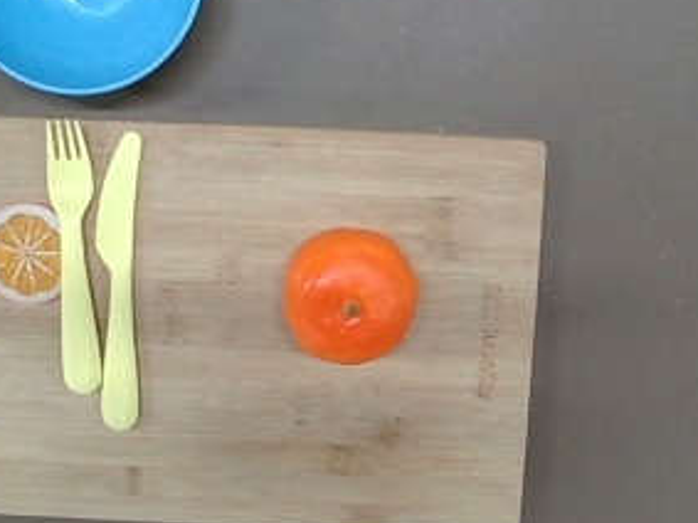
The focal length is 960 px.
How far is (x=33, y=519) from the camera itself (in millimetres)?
596

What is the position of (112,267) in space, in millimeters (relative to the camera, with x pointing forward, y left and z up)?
(551, 136, -3)

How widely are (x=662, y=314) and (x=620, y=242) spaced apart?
5.1 cm

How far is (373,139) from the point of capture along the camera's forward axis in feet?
1.78

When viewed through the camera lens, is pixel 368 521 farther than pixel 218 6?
Yes

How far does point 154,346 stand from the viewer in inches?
22.13

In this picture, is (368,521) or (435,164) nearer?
(435,164)

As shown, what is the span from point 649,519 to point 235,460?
0.841ft

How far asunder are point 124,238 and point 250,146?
89mm

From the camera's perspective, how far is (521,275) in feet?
1.82

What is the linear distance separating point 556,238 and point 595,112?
0.253 ft

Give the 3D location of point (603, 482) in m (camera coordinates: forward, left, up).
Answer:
(0.591, -0.155, -0.134)

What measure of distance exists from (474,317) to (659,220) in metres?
0.12

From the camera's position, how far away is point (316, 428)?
1.872ft

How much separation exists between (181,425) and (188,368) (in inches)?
1.38

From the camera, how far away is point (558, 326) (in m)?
0.57

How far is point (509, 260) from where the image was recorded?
0.55 metres

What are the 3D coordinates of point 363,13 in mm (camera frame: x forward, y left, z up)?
(545, -8, 143)

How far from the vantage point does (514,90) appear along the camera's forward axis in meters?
0.55

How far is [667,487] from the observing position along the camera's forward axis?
59.1 cm
